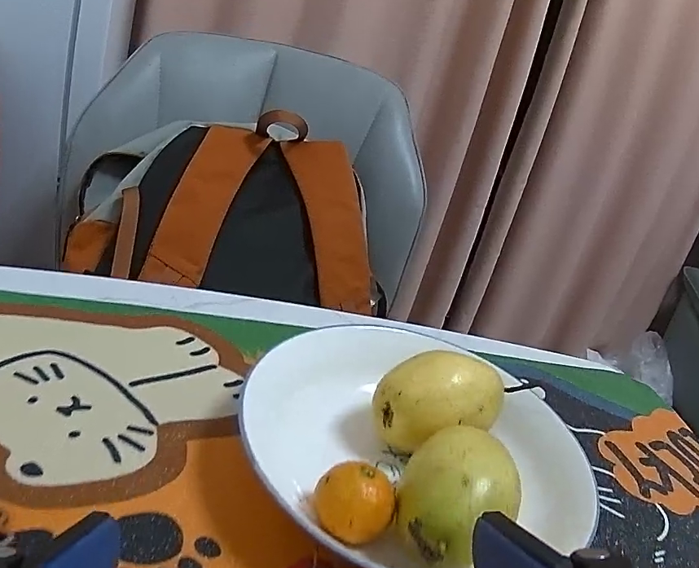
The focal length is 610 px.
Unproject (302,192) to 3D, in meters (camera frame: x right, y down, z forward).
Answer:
(-0.054, -0.108, 0.707)

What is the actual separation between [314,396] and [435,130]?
4.248 feet

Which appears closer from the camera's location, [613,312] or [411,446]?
[411,446]

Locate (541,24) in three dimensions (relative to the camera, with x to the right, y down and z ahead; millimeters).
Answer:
(487, -664, 1384)

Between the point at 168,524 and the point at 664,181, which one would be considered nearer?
the point at 168,524

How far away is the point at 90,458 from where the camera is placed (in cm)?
28.2

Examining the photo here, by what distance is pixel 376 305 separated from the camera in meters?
0.724

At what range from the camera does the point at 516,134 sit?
1.572 metres

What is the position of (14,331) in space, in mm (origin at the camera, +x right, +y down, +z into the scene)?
(-219, 25, 354)

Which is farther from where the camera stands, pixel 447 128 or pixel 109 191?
pixel 447 128

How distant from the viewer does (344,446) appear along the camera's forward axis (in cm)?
33.1

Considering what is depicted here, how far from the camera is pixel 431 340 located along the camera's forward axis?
39.9 centimetres

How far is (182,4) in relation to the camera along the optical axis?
1.266 meters

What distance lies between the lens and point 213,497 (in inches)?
11.16

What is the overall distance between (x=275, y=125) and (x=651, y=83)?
131.8 cm

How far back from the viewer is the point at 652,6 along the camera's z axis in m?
1.408

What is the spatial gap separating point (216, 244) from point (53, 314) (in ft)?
0.925

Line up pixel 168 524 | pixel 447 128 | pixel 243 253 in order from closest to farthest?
pixel 168 524, pixel 243 253, pixel 447 128

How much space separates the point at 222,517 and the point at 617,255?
5.881ft

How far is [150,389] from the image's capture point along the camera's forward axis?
0.343 metres

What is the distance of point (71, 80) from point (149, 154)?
0.322m

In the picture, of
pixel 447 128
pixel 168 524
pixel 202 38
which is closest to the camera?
pixel 168 524

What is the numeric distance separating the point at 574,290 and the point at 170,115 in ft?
4.785
